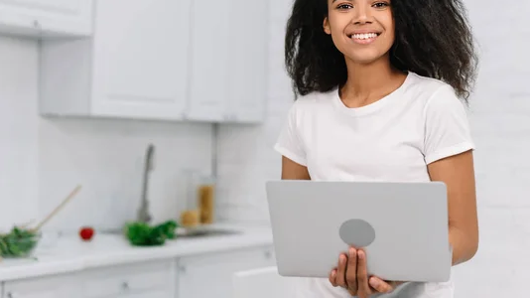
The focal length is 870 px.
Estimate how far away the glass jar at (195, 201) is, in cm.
444.5
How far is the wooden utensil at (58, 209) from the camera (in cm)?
372.9
